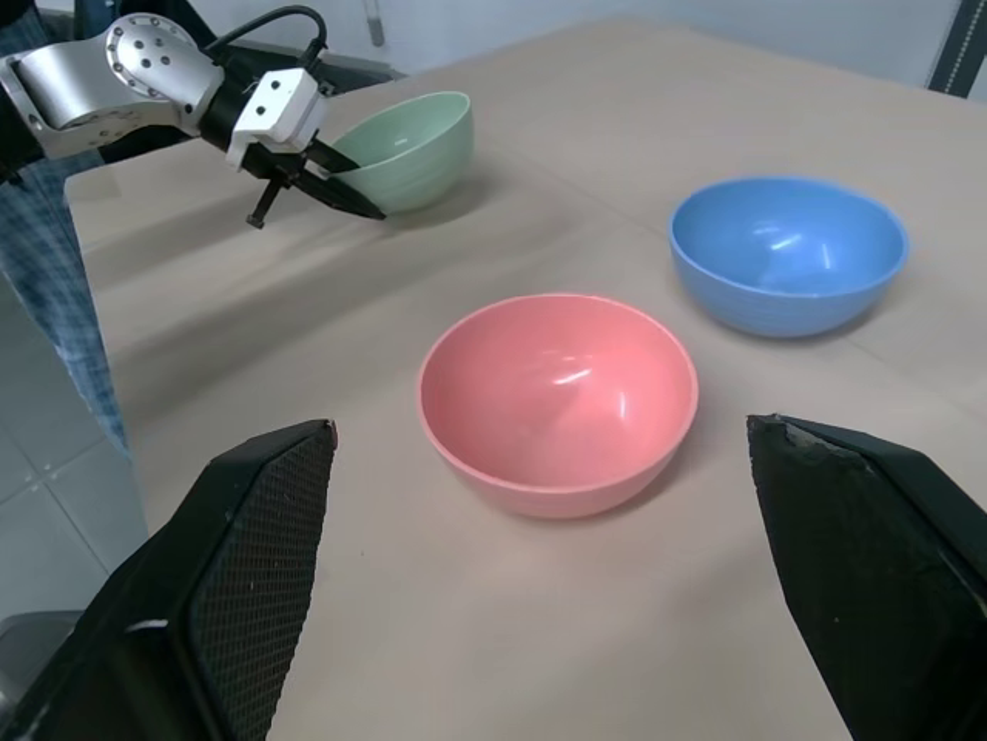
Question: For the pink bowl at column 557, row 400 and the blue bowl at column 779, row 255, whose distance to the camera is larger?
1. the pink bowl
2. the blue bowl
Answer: 2

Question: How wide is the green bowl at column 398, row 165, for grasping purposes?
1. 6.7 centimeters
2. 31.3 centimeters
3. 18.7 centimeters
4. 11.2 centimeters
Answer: 4

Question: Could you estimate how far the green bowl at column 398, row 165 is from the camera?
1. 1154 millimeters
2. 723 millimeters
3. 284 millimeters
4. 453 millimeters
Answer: 4

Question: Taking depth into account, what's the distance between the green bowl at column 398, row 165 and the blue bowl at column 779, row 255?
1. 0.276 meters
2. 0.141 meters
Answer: 1

